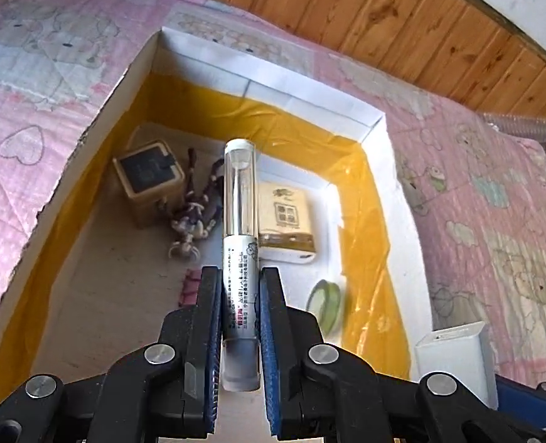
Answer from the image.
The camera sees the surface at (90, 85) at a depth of 38.5cm.
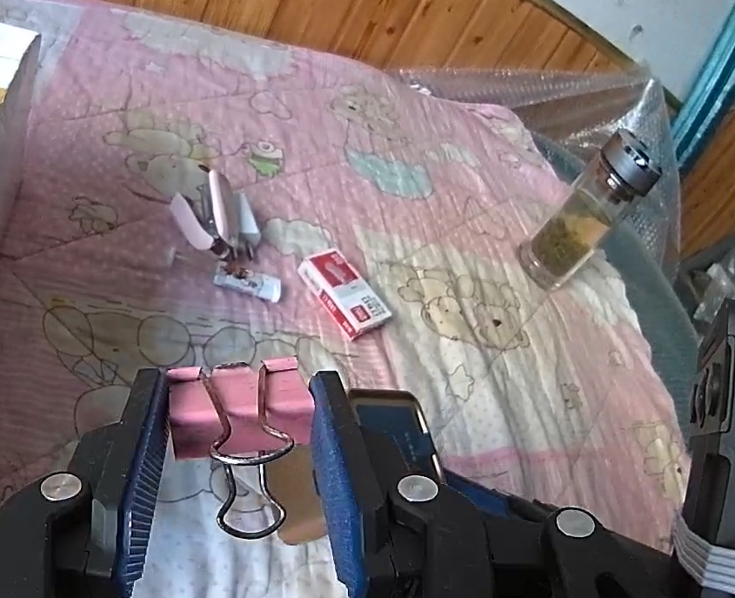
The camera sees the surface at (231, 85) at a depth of 52.8cm.
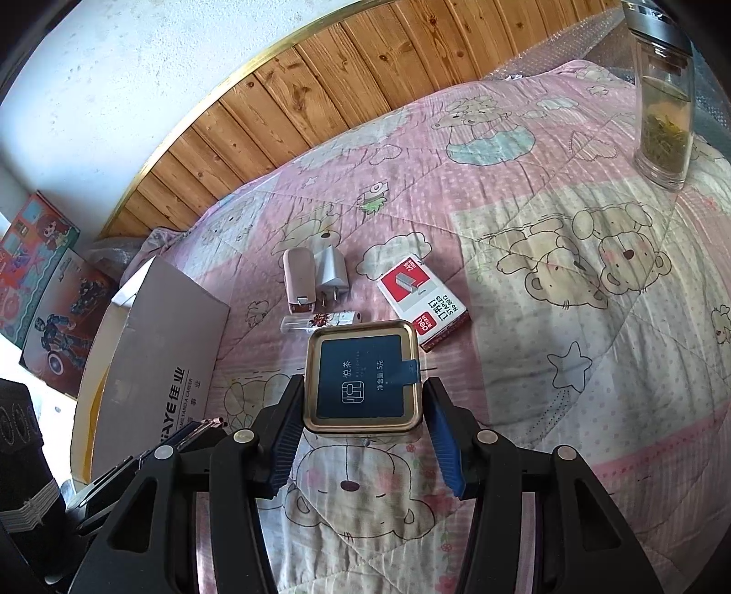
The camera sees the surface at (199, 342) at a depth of 27.4cm.
